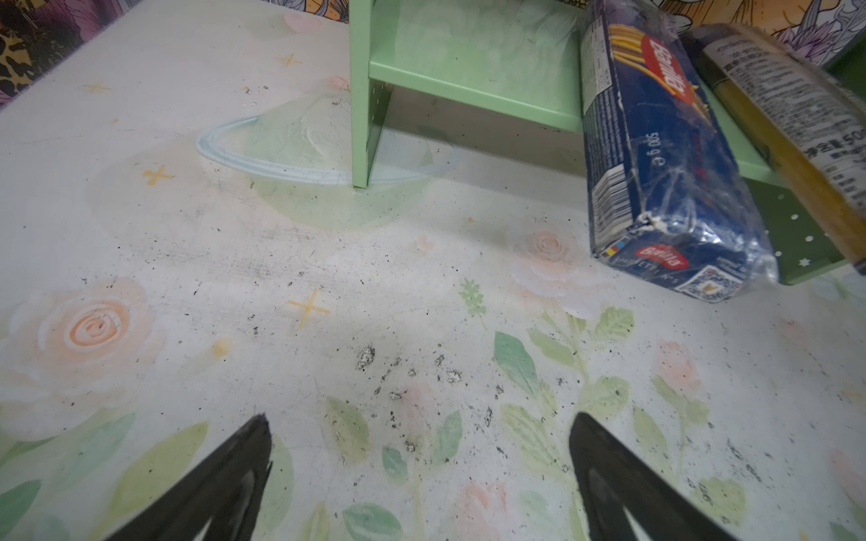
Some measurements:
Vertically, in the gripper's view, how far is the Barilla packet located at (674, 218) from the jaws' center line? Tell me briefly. I'd say 0.044 m up.
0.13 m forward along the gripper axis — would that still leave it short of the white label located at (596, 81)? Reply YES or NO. YES
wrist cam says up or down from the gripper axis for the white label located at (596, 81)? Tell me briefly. In the picture, up.
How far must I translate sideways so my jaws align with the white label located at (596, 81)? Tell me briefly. Something like 0.119 m to the right.
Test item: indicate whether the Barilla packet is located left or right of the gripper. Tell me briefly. Right, judging by the image.
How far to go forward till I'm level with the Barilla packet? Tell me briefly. Close to 0.064 m.
